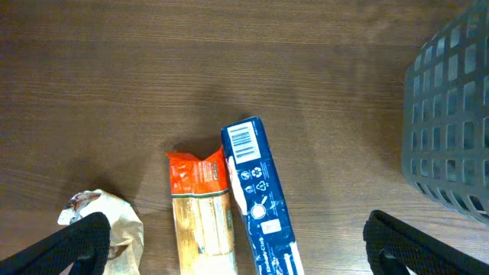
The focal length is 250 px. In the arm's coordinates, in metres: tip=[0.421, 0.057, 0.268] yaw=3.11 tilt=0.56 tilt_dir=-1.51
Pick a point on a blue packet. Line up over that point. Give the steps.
Blue packet: pixel (255, 182)
Going straight down, the gripper lands at: (253, 183)
Gap right in the picture ≈ 0.002 m
Gap up in the picture ≈ 0.001 m
Picture right, in the arm's axes = (cos(yaw), sin(yaw)) = (cos(3.11), sin(3.11)) = (-1.000, 0.032)
Picture up, in the arm's axes = (-sin(yaw), cos(yaw)) = (-0.032, -1.000)
Move = gap right × picture right + gap up × picture up = 0.002 × (-1.000, 0.032) + 0.001 × (-0.032, -1.000) = (-0.002, -0.001) m
Goal = tip + move = (0.421, 0.057) + (-0.002, -0.001) = (0.419, 0.056) m
Length of the move = √((-0.002)² + (-0.001)²) = 0.002 m
Lined up before moving (within 0.02 m)? 0.002 < 0.02, so yes
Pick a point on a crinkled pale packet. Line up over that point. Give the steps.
Crinkled pale packet: pixel (90, 202)
Going straight down, the gripper lands at: (253, 183)
Gap right in the picture ≈ -0.216 m
Gap up in the picture ≈ -0.030 m
Picture right, in the arm's axes = (cos(yaw), sin(yaw)) = (cos(3.11), sin(3.11)) = (-1.000, 0.032)
Picture up, in the arm's axes = (-sin(yaw), cos(yaw)) = (-0.032, -1.000)
Move = gap right × picture right + gap up × picture up = -0.216 × (-1.000, 0.032) + (-0.030) × (-0.032, -1.000) = (0.217, 0.023) m
Goal = tip + move = (0.421, 0.057) + (0.217, 0.023) = (0.638, 0.080) m
Length of the move = √(0.217² + 0.023²) = 0.218 m
Lined up before moving (within 0.02 m)? 0.218 ≥ 0.02, so no
